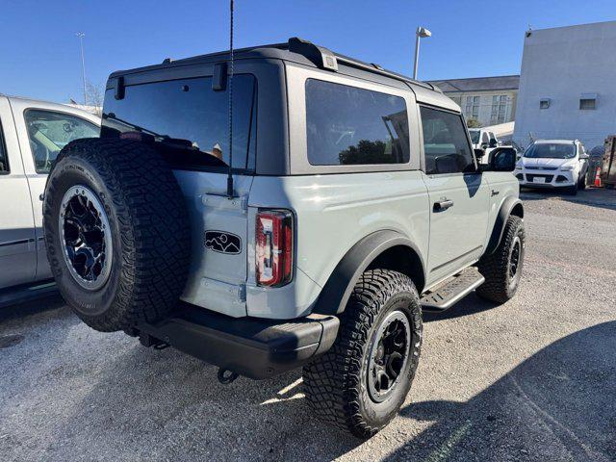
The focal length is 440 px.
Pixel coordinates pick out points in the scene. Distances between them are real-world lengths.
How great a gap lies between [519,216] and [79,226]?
430cm

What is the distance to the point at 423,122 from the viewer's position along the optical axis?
10.2 feet

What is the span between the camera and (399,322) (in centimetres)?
264

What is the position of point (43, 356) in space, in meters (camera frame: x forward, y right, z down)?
(3.33, -2.01, 0.96)

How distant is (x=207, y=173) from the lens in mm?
2172

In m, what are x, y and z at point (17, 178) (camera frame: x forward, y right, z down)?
(3.50, -2.33, -0.42)

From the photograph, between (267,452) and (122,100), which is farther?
(122,100)

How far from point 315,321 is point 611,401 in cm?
225

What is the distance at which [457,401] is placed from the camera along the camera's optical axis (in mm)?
2852

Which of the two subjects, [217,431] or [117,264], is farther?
[217,431]

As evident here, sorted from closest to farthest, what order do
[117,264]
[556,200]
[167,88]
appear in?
[117,264] < [167,88] < [556,200]

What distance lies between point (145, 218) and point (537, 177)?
47.2 feet

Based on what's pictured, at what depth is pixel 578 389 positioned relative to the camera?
303cm

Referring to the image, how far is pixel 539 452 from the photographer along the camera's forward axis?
239 cm

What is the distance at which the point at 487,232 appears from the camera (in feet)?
13.2

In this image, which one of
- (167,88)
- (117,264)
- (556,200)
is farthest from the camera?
(556,200)

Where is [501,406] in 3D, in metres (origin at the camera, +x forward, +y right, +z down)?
(2.80, 1.25, 1.13)

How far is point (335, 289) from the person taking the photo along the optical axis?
7.05 feet

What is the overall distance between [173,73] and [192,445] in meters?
2.06

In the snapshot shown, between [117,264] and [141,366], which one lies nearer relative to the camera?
[117,264]

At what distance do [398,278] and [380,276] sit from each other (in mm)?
142

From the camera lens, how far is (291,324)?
2021 mm

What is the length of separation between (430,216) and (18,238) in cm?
320
